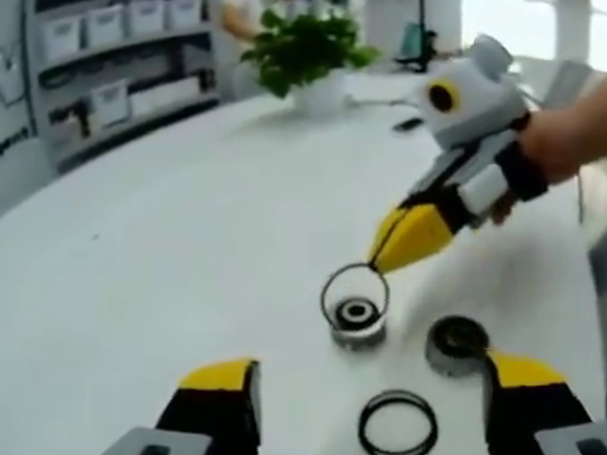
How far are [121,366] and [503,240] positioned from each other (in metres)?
0.374

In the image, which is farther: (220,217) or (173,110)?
(173,110)

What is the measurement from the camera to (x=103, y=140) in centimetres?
207.5

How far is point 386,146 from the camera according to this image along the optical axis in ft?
1.822

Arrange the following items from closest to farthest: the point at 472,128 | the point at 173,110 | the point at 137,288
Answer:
the point at 472,128 < the point at 137,288 < the point at 173,110

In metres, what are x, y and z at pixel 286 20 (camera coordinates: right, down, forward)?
(-0.071, -0.559, 0.747)

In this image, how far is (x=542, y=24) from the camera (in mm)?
3119

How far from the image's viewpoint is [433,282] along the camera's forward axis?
0.250 metres

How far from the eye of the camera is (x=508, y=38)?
11.707ft

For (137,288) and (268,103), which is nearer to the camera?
(137,288)

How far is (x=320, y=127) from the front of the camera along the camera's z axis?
73.6 cm

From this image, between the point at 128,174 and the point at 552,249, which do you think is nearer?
the point at 552,249

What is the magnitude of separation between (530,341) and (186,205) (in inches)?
17.66

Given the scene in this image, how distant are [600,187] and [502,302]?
248.8cm

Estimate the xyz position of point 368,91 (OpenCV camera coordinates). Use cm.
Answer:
(23.7, -53.1, 114.9)

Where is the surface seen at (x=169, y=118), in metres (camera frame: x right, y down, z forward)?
(-1.195, -0.908, 2.499)

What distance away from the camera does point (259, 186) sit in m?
0.472

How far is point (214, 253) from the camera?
336mm

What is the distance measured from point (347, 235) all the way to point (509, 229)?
0.178 m

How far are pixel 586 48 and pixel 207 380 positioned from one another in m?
5.717

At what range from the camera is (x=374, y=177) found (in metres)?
0.446

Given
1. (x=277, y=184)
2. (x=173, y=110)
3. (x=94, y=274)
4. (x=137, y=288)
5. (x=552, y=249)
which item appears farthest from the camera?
(x=173, y=110)

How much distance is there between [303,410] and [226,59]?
2302 millimetres
